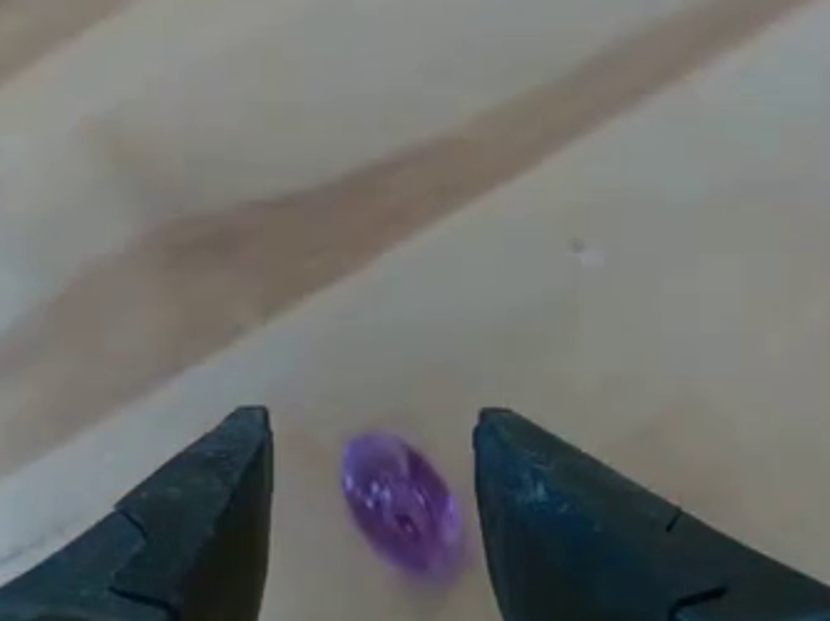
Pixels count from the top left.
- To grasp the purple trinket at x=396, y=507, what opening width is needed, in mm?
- ~15 millimeters
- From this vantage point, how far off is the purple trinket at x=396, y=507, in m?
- ~0.123 meters
